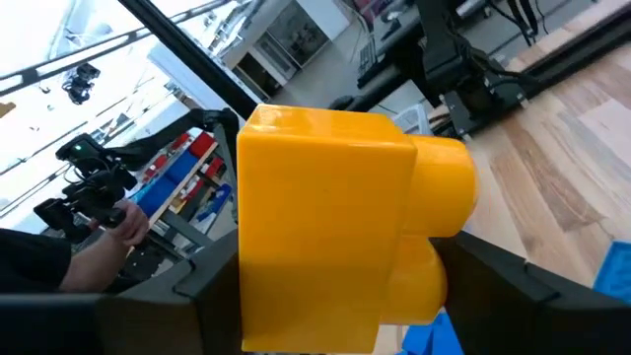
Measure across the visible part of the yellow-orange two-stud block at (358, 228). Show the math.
Actual size: about 5.7 cm
Edges: (240, 228), (459, 228)
Size in the image = 459 - 240 = 219 px
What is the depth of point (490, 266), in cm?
7.3
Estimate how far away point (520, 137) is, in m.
0.514
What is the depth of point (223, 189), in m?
4.355
